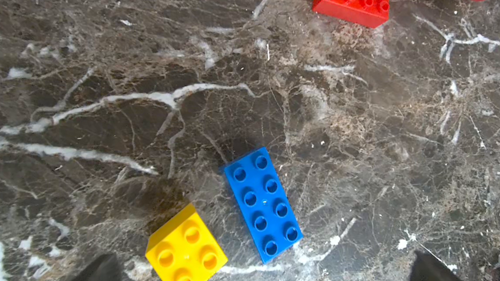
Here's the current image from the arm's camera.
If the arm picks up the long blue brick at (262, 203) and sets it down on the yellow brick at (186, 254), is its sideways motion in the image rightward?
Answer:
No
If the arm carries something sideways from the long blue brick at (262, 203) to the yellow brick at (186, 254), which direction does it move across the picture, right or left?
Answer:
Left
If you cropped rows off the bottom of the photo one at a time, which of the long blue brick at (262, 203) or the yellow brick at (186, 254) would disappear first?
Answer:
The yellow brick
